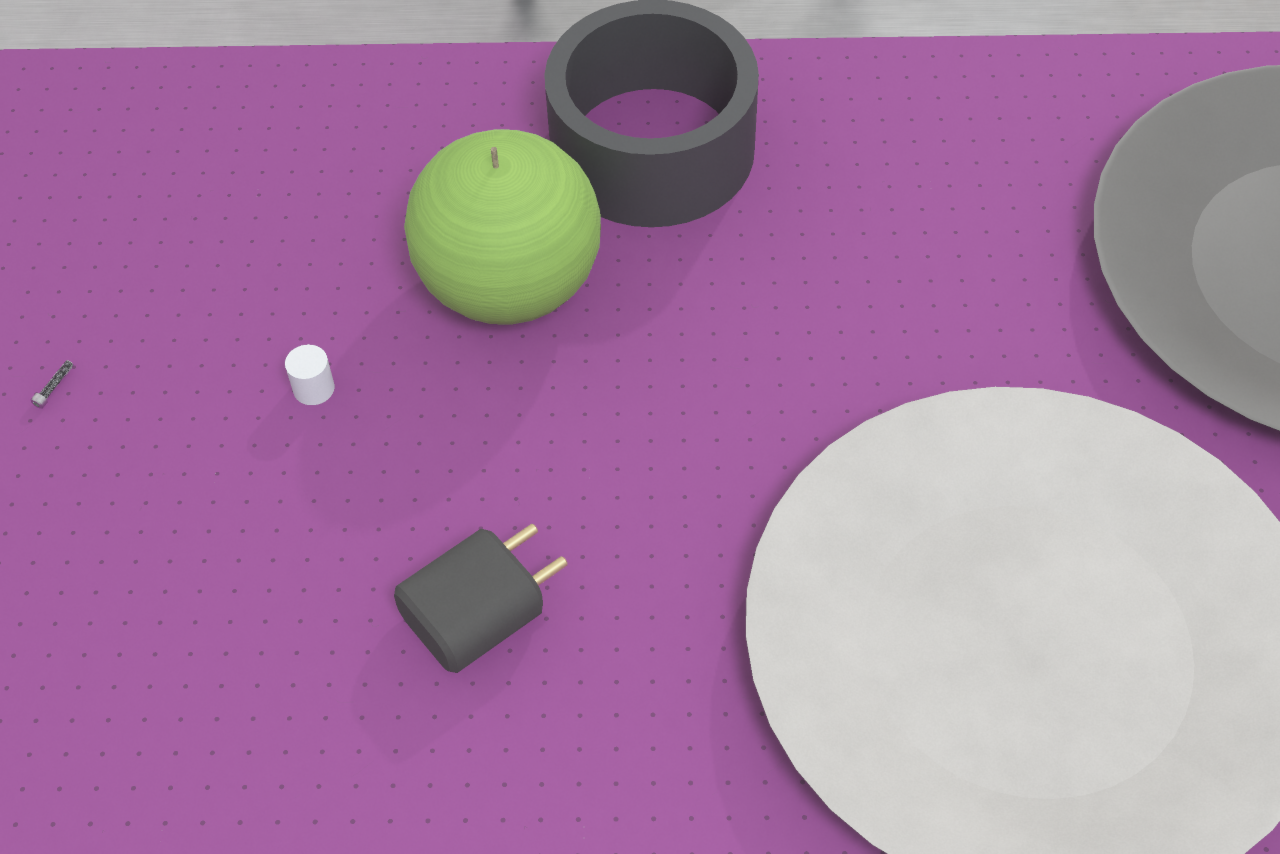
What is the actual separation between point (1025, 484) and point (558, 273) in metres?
0.207

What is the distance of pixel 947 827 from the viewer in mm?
641

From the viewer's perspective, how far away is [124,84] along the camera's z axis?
867 millimetres

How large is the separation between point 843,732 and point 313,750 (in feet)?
0.645

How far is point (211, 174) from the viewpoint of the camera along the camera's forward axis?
0.834 m

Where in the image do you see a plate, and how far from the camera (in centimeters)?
(1024, 632), 69.3 centimeters

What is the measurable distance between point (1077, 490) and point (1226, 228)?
0.531 feet

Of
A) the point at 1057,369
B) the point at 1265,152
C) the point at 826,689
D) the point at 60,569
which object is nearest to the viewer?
the point at 826,689

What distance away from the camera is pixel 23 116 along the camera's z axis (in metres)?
0.857

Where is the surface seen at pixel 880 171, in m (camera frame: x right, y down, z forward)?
(0.110, -0.117, 0.829)

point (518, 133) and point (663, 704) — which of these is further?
point (518, 133)

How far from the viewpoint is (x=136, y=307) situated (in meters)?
0.792

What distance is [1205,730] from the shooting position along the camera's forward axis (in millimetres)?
666

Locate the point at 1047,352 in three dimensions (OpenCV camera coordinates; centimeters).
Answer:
(17.3, -3.2, 77.1)

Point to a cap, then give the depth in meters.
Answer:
(309,374), 0.747 meters

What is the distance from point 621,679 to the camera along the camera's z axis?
0.689 m

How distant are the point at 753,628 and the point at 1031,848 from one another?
0.126 m

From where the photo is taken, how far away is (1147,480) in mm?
719

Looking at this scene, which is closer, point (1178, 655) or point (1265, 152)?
point (1178, 655)
